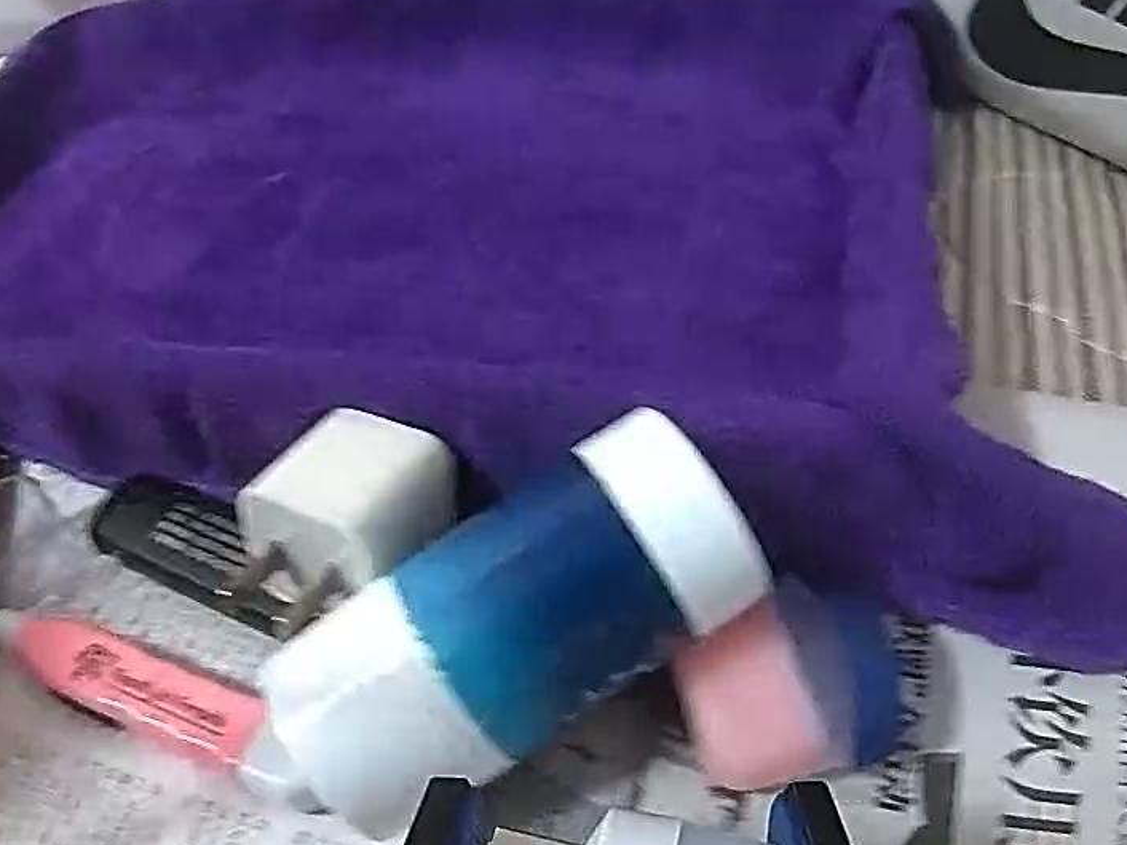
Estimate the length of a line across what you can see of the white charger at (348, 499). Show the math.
Actual size ≈ 4.1 cm
Opposite edges: (250, 573), (434, 436)
Apparent size = sqrt((434 - 250)^2 + (573 - 436)^2) = 229 px
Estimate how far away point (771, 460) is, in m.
0.163
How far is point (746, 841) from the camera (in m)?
0.108
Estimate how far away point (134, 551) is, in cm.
18.6
